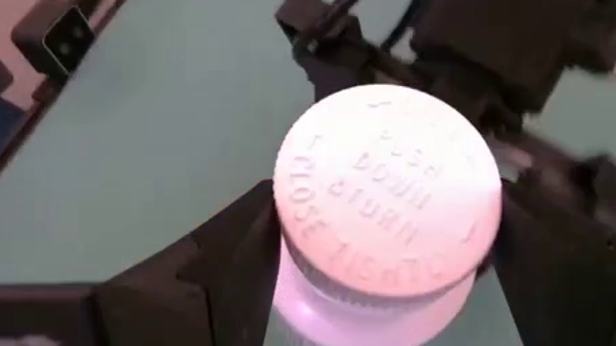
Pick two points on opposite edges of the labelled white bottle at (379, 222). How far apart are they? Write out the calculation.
Actual span ~ 4.4 cm
Edge pixels: (282, 222), (499, 222)
Span in pixels = 499 - 282 = 217 px
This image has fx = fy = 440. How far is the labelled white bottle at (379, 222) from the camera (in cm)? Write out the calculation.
Depth = focal length * actual span / span in pixels = 440 * 4.4 / 217 = 8.9 cm
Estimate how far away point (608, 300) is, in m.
0.061
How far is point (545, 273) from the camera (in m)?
0.076
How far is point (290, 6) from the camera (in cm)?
19.6
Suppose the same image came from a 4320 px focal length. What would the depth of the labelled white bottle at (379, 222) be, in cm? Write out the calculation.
Depth = focal length * actual span / span in pixels = 4320 * 4.4 / 217 = 87.6 cm
